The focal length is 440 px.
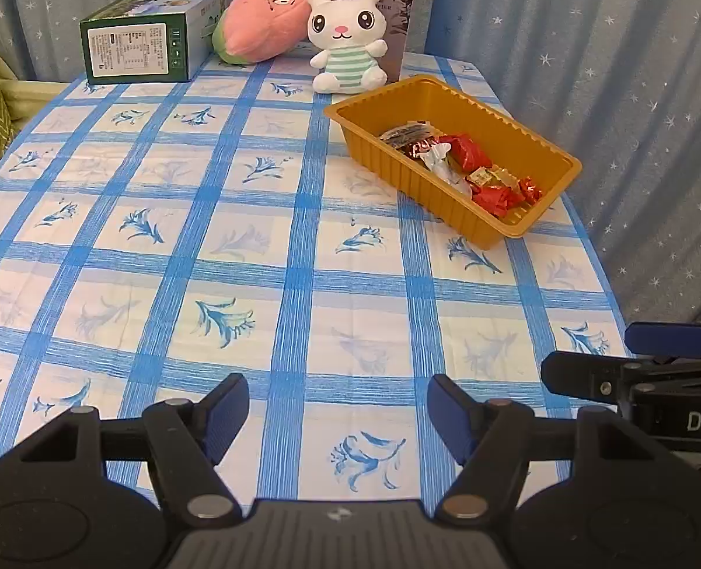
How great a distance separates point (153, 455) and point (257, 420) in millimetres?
256

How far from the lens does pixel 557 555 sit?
0.047 metres

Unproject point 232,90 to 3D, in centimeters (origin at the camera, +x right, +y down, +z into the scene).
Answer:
(-18.9, -31.1, 63.4)

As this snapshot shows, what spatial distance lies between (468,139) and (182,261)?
392 mm

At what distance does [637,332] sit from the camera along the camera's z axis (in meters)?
0.213

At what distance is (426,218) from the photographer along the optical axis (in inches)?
19.27

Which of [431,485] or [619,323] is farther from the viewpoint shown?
[619,323]

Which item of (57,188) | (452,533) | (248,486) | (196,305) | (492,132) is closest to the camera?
(452,533)

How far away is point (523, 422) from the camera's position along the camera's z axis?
8.8cm

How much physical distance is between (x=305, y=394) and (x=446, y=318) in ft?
0.496

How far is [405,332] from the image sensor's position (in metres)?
0.387

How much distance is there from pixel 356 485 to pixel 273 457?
6.4cm

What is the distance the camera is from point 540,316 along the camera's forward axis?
41.6 cm

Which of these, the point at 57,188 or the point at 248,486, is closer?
the point at 248,486

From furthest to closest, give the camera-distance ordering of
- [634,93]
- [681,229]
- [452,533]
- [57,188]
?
[681,229], [634,93], [57,188], [452,533]

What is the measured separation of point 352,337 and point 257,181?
0.235m

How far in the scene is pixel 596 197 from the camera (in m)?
1.021

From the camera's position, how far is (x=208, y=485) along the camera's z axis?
2.59 inches

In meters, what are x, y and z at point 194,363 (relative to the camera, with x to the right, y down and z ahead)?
(-0.129, 0.066, 0.341)

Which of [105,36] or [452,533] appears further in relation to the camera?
[105,36]

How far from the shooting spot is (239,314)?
37.9 centimetres

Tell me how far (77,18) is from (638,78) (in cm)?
153.3

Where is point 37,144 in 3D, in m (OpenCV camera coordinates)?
(-0.467, -0.208, 0.505)
